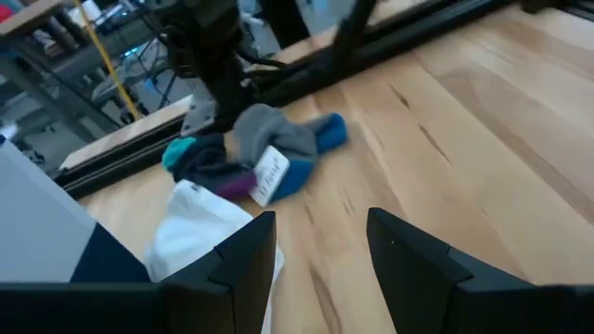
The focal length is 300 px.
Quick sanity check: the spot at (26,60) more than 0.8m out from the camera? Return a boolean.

True

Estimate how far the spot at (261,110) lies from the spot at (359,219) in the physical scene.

0.147m.

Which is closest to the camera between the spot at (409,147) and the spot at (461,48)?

The spot at (409,147).

